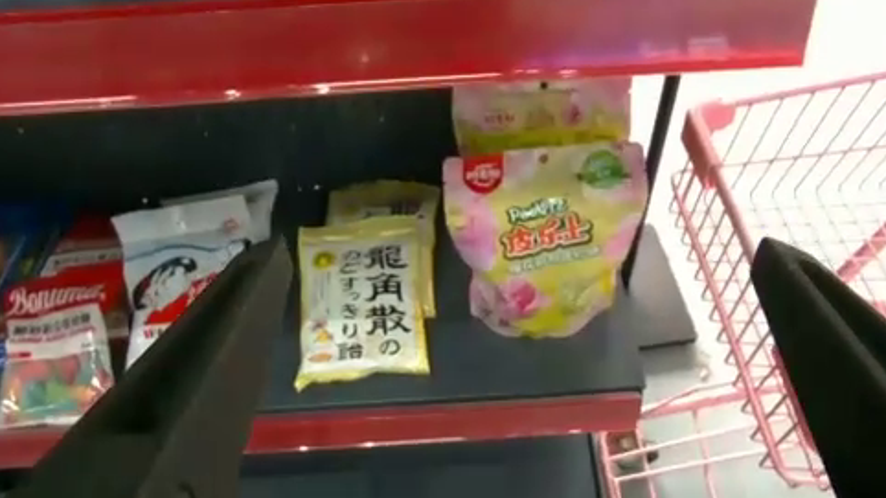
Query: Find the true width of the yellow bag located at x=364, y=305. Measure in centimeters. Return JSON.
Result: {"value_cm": 12.0}
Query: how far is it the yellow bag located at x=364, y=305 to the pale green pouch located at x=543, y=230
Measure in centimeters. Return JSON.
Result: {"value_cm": 20.5}
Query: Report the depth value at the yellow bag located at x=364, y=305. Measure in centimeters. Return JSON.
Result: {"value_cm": 62.5}
